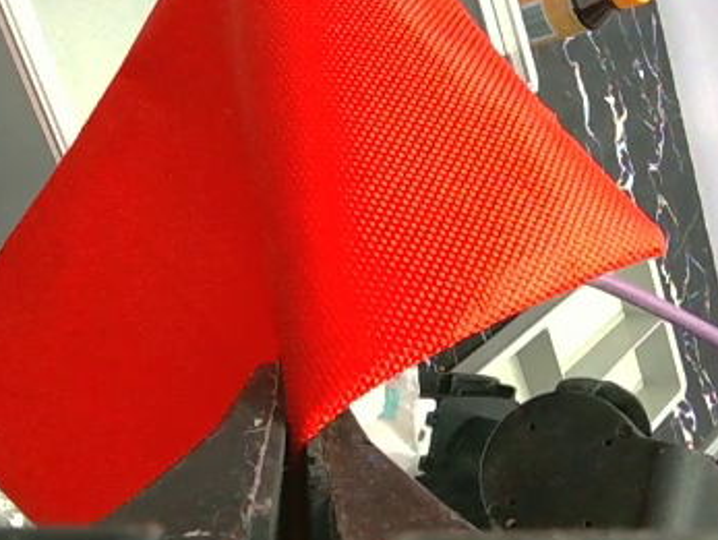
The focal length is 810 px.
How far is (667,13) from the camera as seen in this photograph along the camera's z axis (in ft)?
2.470

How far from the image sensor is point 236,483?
90 millimetres

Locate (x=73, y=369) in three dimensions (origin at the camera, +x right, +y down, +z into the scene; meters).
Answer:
(-0.065, 0.023, 0.180)

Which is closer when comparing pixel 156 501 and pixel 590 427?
pixel 156 501

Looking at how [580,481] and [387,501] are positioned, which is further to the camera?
[580,481]

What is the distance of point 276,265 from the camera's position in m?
0.132

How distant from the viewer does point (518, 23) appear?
41.2 cm

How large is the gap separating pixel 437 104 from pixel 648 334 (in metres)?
0.575

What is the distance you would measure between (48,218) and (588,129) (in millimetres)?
550

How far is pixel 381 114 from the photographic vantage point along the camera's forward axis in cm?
13.3

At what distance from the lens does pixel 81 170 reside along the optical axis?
0.178 m

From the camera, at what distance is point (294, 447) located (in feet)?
0.369

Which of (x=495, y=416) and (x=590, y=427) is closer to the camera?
(x=590, y=427)

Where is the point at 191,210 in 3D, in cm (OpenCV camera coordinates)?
(-3.5, -1.2, 16.8)

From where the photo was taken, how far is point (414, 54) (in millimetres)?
138

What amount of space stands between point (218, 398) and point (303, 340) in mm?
49

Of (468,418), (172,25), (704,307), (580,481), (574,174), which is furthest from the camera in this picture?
(704,307)

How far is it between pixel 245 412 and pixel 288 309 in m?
0.018

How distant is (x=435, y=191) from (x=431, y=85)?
2.0cm

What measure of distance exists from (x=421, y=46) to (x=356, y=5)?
0.014m

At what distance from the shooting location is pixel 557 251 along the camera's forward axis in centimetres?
12.3

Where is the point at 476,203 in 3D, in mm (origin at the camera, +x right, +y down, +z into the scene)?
(18, -10, 127)

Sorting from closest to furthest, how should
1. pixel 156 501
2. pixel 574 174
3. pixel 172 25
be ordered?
pixel 156 501
pixel 574 174
pixel 172 25
